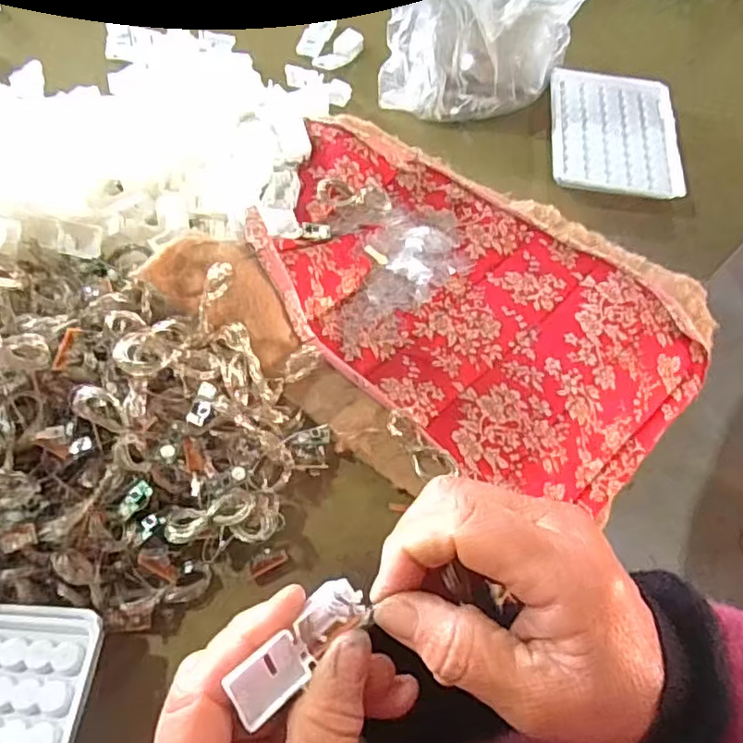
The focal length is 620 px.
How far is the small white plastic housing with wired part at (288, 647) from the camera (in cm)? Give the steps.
Opposite edges: (235, 710), (361, 590)
Actual size: about 6.1 cm
Apparent size = sqrt((361 - 235)^2 + (710 - 590)^2) = 174 px
Distance from the camera = focal length * actual size / apparent size = 620 * 6.1 / 174 = 21.7 cm
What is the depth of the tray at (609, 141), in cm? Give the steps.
Opposite edges: (551, 133), (677, 133)
Actual size: about 10.2 cm
Apparent size = 677 - 551 = 126 px
Distance from the camera = focal length * actual size / apparent size = 620 * 10.2 / 126 = 50.2 cm
